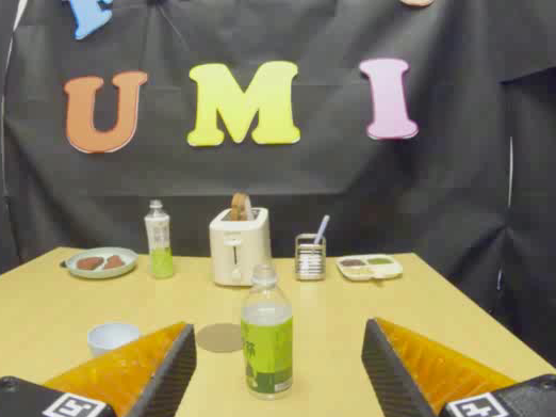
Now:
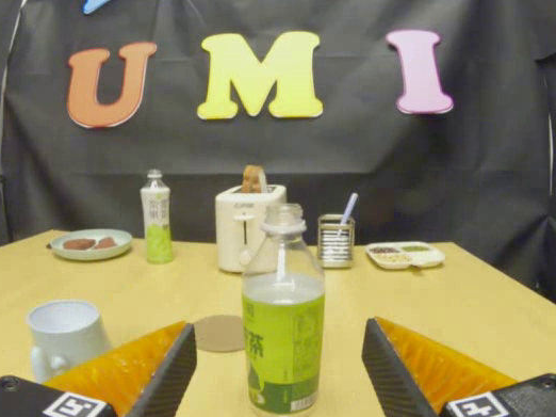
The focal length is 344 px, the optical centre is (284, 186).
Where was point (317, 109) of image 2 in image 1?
[295, 136]
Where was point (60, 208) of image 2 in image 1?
[64, 226]
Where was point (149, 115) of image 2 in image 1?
[143, 142]
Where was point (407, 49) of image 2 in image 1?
[378, 78]
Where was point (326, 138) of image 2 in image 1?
[303, 162]
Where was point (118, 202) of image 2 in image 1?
[118, 219]
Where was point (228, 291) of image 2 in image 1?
[224, 303]
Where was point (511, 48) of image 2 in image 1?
[478, 72]
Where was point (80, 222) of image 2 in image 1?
[84, 238]
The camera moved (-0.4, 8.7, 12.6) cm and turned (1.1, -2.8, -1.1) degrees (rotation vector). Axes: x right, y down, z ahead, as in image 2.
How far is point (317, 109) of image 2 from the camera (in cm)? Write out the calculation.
In image 1: (295, 136)
Lens distortion: too large to triangulate
Depth ≈ 92.5 cm
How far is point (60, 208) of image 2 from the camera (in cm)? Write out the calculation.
In image 1: (64, 226)
Lens distortion: too large to triangulate
Depth ≈ 94.3 cm
